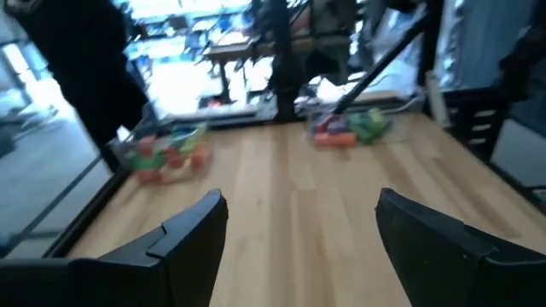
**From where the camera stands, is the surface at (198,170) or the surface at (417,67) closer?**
surface at (198,170)

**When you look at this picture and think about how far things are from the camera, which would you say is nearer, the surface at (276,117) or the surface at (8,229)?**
surface at (276,117)

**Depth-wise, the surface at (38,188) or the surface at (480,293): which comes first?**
surface at (480,293)

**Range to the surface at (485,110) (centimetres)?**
72.9

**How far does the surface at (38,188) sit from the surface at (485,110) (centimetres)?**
288.1

